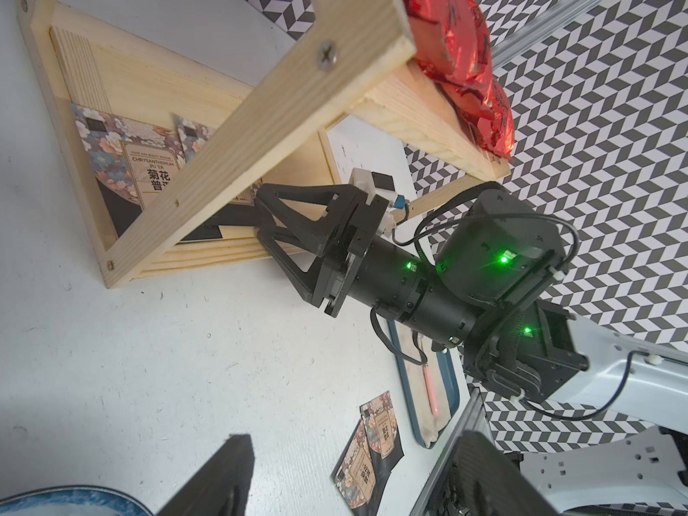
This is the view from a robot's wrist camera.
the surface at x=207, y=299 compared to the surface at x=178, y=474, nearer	The surface at x=178, y=474.
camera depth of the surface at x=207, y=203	130 millimeters.
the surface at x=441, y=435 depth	524 millimeters.
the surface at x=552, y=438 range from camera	692 millimeters.
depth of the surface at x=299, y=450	286 millimeters.
